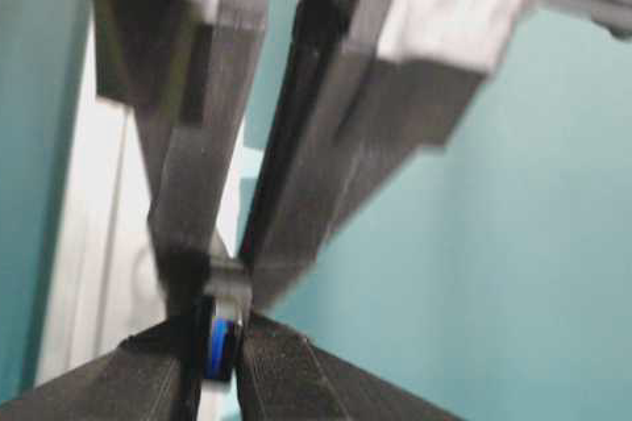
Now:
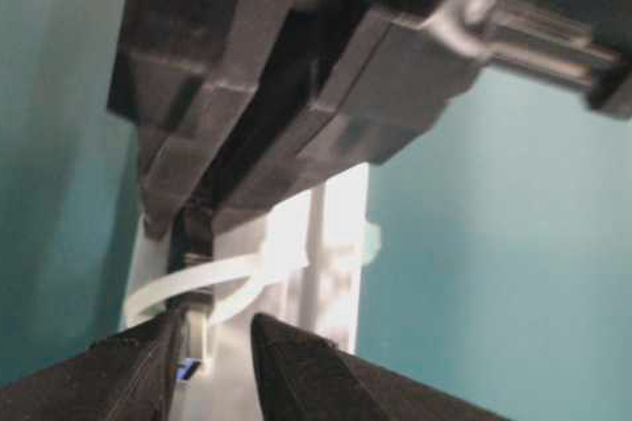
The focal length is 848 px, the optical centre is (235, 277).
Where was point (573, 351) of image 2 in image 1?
out of view
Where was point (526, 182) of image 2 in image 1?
[384, 327]
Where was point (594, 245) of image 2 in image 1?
[441, 384]
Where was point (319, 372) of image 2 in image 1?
on the gripper
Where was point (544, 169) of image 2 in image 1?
[401, 314]
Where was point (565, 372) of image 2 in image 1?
out of view
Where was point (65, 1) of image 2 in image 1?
out of view
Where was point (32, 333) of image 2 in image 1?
out of view
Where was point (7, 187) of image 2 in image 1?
out of view
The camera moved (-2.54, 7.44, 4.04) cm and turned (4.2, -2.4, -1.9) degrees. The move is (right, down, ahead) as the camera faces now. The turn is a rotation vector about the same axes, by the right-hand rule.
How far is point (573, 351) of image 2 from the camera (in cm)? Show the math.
Match in image 1: out of view, so can't triangulate
Depth ≈ 24.8 cm
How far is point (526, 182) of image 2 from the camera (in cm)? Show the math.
Match in image 1: (384, 327)
Lens distortion: small
With the camera's turn undone = (384, 327) rotated by (-4.2, 2.4, 1.9) degrees = (419, 396)
Disparity in y = 396 − 182 = 214 px
Pixels from centre = 396 − 277 = 119 px
Depth = (focal length × move down − pixels from centre × move ahead) ÷ disparity = (848 × 7.44 − 119 × 4.04) ÷ 214 = (6309.12 − 480.76) ÷ 214 = 5828.36 ÷ 214 = 27.2 cm
